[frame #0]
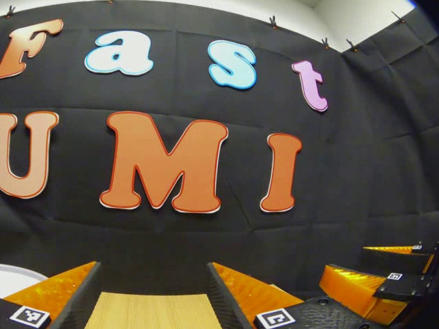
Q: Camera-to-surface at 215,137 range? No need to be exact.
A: 0.60 metres
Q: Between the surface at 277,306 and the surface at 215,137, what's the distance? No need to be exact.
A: 0.55 metres
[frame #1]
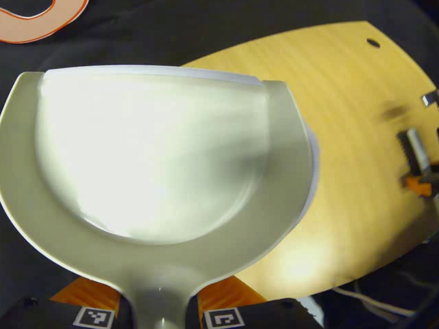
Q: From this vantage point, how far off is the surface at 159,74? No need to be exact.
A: 0.13 metres
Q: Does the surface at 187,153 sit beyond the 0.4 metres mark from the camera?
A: no
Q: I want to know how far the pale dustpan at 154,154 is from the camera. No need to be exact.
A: 0.14 metres
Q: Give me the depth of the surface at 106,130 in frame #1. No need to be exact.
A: 0.13 metres
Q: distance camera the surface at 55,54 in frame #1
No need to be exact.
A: 0.32 metres
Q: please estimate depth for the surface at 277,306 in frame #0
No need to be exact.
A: 0.08 metres
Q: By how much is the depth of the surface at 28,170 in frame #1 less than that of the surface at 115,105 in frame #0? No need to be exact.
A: 0.42 metres
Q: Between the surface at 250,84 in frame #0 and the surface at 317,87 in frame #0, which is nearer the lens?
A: the surface at 250,84 in frame #0
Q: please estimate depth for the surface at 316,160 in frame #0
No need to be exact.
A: 0.76 metres
